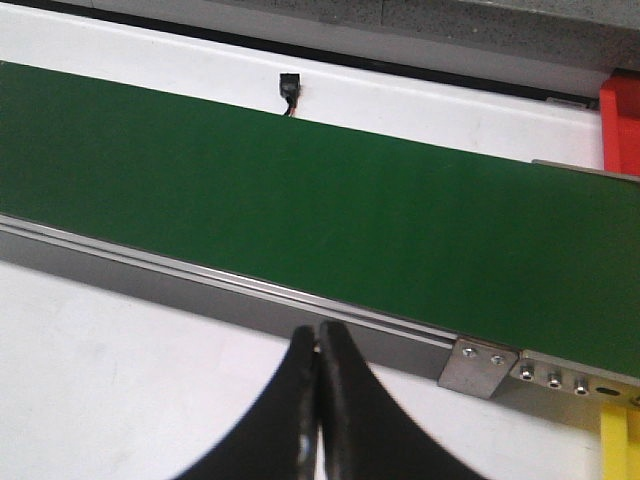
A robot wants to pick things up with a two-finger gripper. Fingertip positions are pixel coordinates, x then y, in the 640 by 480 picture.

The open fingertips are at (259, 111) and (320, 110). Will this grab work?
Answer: No

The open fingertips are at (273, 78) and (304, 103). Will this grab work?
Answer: Yes

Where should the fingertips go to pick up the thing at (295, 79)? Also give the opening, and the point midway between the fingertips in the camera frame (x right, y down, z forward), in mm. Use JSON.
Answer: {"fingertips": [[270, 92], [309, 90]], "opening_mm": 40, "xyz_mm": [-28, -143, 517]}

